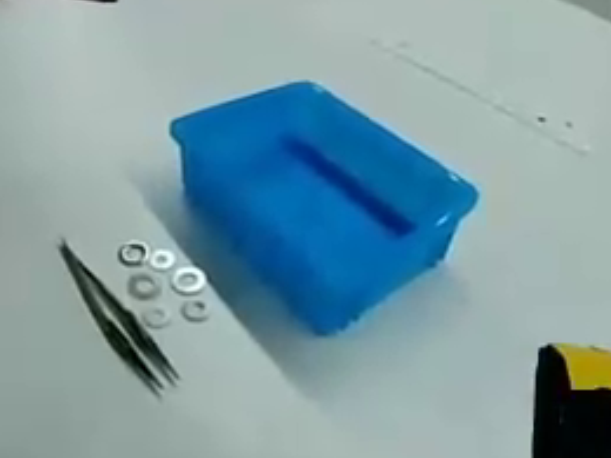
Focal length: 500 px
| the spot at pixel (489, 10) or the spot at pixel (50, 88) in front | the spot at pixel (50, 88) |
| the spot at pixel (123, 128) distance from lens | 39 centimeters |
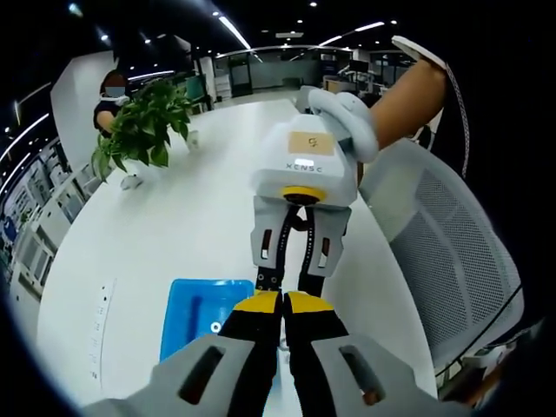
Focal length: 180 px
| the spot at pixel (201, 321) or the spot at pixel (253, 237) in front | the spot at pixel (253, 237) |
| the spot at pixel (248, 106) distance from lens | 134 centimeters |
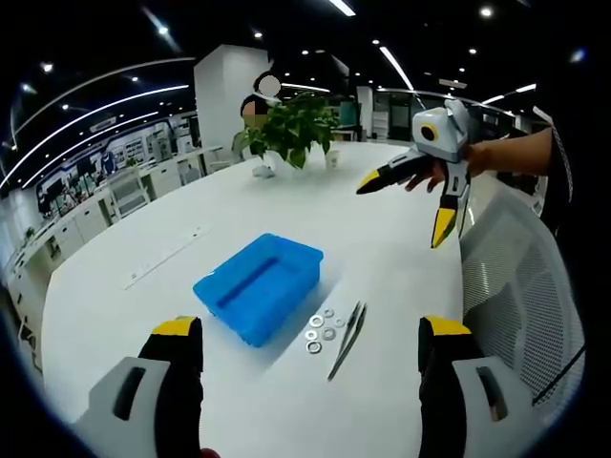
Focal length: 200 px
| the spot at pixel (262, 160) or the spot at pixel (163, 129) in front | the spot at pixel (262, 160) |
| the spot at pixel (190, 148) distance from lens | 294 centimeters |
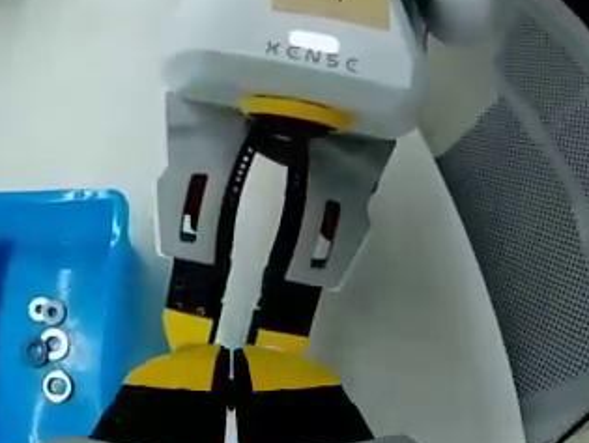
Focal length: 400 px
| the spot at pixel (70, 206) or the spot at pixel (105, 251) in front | the spot at pixel (70, 206) |
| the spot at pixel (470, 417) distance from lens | 22 centimeters |
